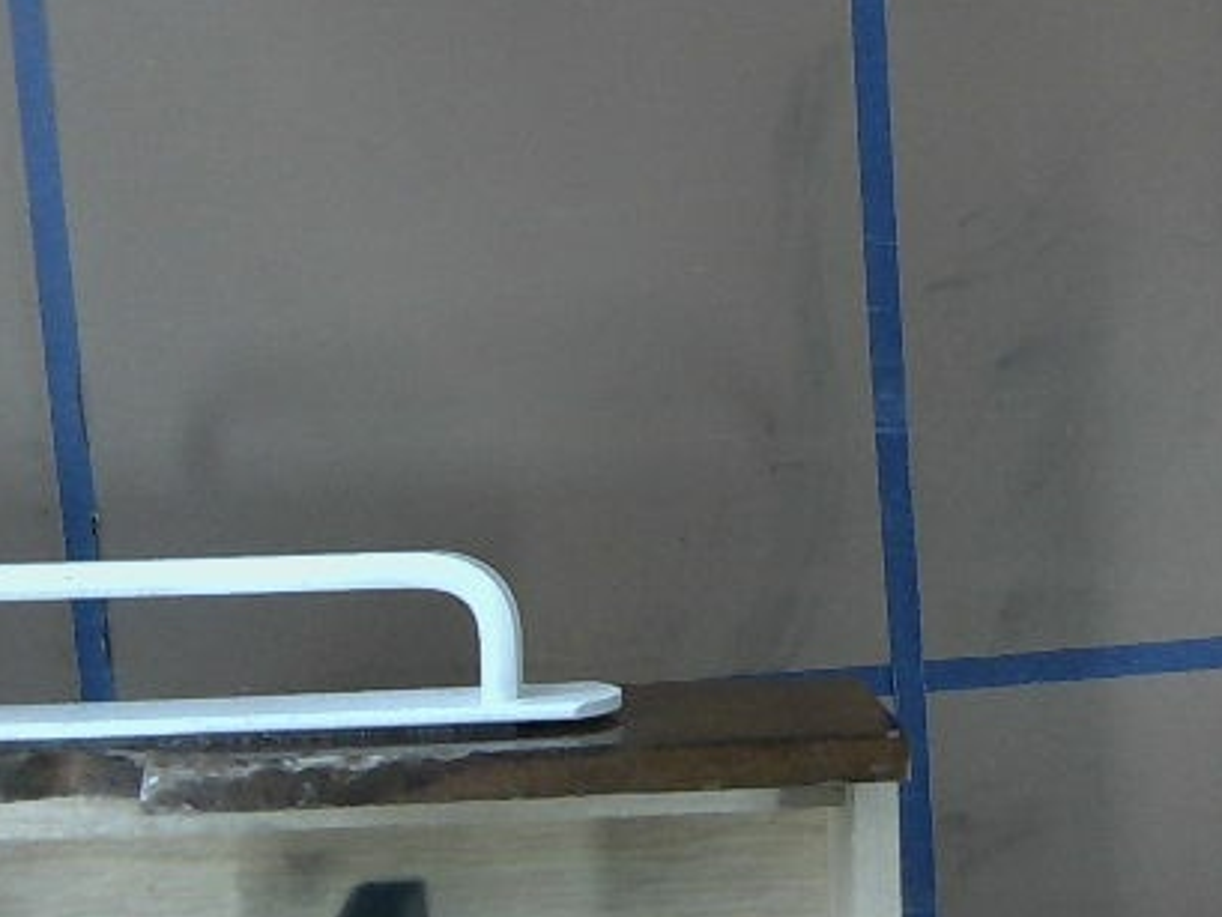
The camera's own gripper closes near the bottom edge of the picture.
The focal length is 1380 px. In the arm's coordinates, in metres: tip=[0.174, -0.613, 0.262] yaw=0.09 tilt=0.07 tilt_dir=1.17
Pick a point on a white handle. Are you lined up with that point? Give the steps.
White handle: at (455, 574)
Going straight down, the gripper lands at: (752, 557)
Offset right in the picture ~ -0.066 m
Offset up in the picture ~ 0.019 m
Picture right, in the arm's axes = (cos(yaw), sin(yaw)) = (cos(0.09), sin(0.09)) = (0.996, 0.090)
Picture up, in the arm's axes = (-sin(yaw), cos(yaw)) = (-0.090, 0.996)
Move = offset right * picture right + offset up * picture up = -0.066 * (0.996, 0.090) + 0.019 * (-0.090, 0.996) = (-0.067, 0.013) m
Goal = tip + move = (0.174, -0.613) + (-0.067, 0.013) = (0.107, -0.600) m
Length of the move = sqrt((-0.067)**2 + 0.013**2) = 0.068 m
Lined up (within 0.02 m)? 0.068 >= 0.02, so no
